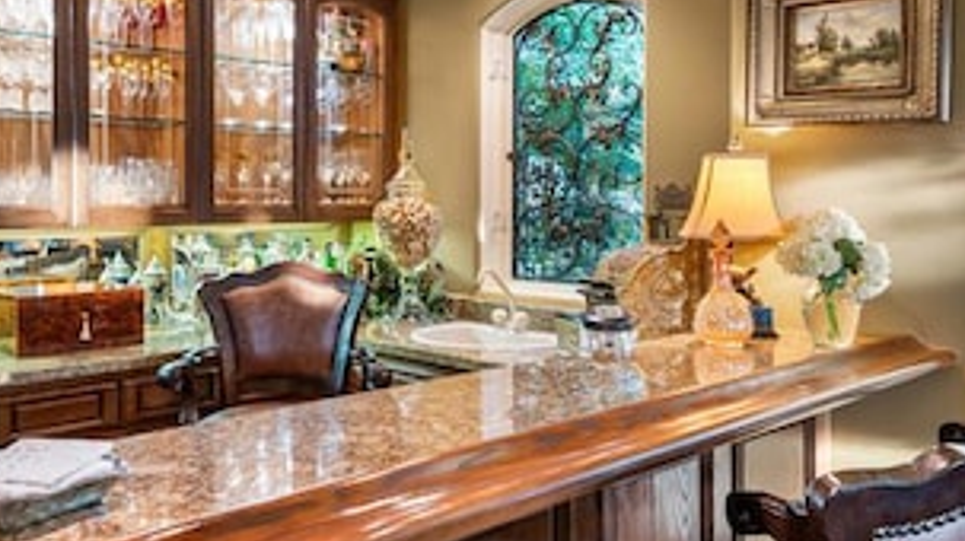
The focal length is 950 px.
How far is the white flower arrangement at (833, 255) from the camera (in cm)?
245.9
